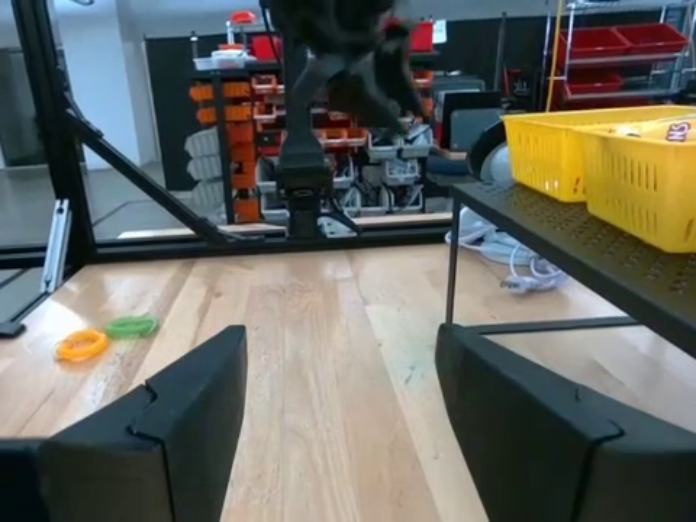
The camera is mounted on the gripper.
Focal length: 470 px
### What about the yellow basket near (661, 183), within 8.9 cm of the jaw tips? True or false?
False.

